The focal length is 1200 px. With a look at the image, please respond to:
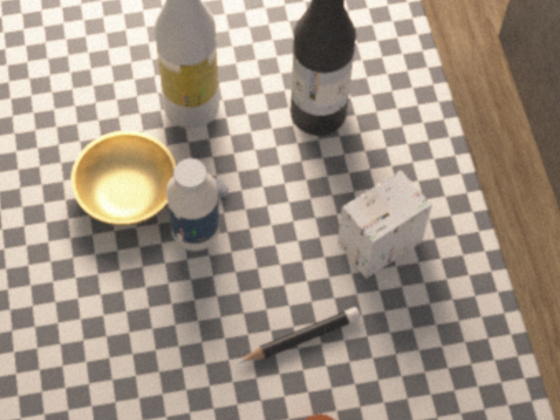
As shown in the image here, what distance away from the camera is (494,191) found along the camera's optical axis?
2090 mm

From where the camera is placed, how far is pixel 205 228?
1165mm

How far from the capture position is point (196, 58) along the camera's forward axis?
1.161 meters

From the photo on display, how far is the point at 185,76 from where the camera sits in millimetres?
1183

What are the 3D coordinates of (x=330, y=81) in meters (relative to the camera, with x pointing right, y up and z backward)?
(0.049, 0.125, -1.179)

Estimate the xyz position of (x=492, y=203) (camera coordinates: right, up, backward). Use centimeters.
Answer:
(36.0, 1.1, -207.8)

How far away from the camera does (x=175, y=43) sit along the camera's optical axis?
44.93 inches

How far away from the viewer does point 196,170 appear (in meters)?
1.113

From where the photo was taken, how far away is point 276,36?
1.326 metres

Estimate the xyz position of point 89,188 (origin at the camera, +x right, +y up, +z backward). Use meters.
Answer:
(-0.194, 0.022, -1.221)

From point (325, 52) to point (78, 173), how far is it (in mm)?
281

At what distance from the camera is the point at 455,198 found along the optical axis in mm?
1234

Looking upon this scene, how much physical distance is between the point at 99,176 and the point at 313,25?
0.278 metres

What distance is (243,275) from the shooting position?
118.9 cm
